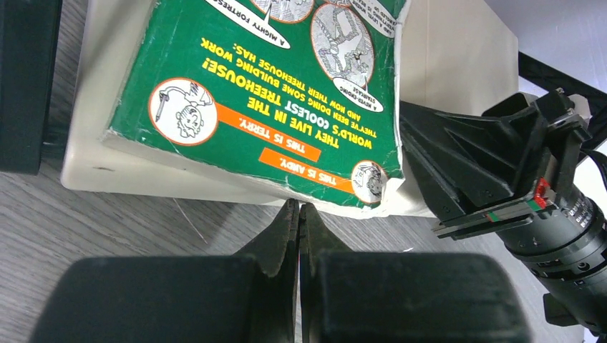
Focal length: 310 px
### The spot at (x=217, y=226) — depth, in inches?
approximately 6 inches

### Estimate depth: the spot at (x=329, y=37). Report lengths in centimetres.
approximately 15 centimetres

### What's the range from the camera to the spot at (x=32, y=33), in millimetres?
approximately 86 millimetres

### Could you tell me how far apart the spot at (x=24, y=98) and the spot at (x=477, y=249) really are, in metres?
approximately 0.41 metres

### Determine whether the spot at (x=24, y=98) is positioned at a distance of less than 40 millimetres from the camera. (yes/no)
no

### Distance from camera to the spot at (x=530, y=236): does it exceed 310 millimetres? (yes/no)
no

